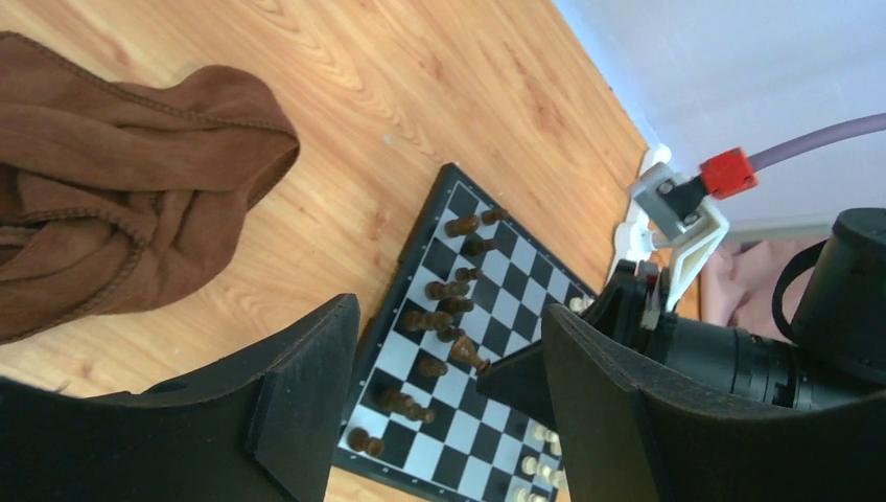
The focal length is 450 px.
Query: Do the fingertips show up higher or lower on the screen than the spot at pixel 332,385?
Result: In the photo, the fingertips appear higher than the spot at pixel 332,385.
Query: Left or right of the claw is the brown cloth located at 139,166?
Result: Left.
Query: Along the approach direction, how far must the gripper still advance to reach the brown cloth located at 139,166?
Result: About 0.118m, forward only.
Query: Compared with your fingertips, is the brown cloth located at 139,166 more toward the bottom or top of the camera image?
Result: The brown cloth located at 139,166 is closer to the top edge than the fingertips.
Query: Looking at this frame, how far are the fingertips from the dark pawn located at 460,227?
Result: Approximately 0.259m.
